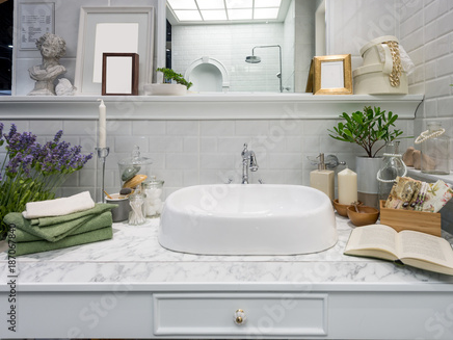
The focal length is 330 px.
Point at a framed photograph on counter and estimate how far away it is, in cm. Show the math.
Pixel: (112, 41)
Edges: (74, 83), (153, 7)
Apparent size = sqrt((153 - 74)**2 + (83 - 7)**2) = 110 px
Physical size ~ 39.9 cm
Distance from the camera = focal length * physical size / apparent size = 330 * 39.9 / 110 = 119.7 cm
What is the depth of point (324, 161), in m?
1.134
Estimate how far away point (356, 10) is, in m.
1.211
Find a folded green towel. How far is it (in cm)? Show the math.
Pixel: (59, 224)
Edges: (5, 223), (111, 216)
Apparent size = sqrt((111 - 5)**2 + (223 - 216)**2) = 106 px
Physical size ~ 25.3 cm
Distance from the camera = focal length * physical size / apparent size = 330 * 25.3 / 106 = 78.8 cm
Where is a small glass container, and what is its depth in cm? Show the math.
Pixel: (390, 168)
Edges: (383, 199), (397, 141)
Apparent size = sqrt((397 - 383)**2 + (199 - 141)**2) = 60 px
Physical size ~ 17.9 cm
Distance from the camera = focal length * physical size / apparent size = 330 * 17.9 / 60 = 98.4 cm
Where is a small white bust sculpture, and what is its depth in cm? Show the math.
Pixel: (48, 64)
Edges: (41, 95), (54, 34)
Apparent size = sqrt((54 - 41)**2 + (95 - 34)**2) = 62 px
Physical size ~ 21.5 cm
Distance from the camera = focal length * physical size / apparent size = 330 * 21.5 / 62 = 114.4 cm
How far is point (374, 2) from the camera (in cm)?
121.2
